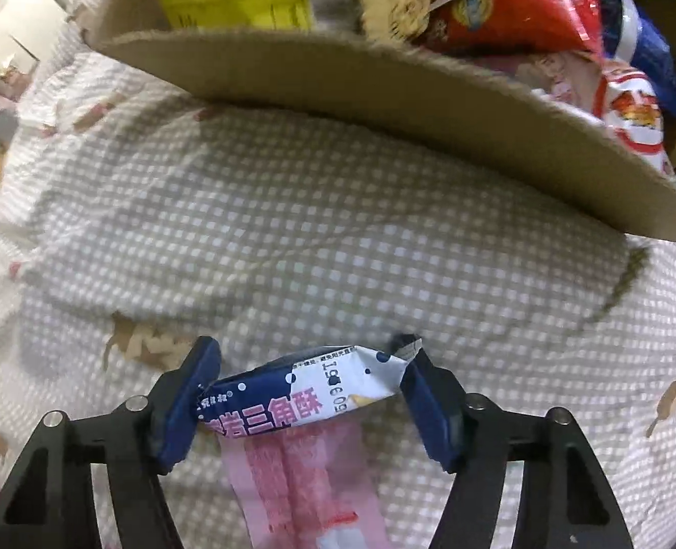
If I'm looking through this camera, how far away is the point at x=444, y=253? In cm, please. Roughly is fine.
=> 12
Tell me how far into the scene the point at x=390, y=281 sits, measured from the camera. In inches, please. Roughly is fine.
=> 5
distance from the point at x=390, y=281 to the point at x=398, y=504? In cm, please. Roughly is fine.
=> 9
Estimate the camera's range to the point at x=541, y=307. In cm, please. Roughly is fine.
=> 11
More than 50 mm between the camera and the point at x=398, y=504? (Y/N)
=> Y
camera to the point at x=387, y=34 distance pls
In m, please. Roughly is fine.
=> 0.09
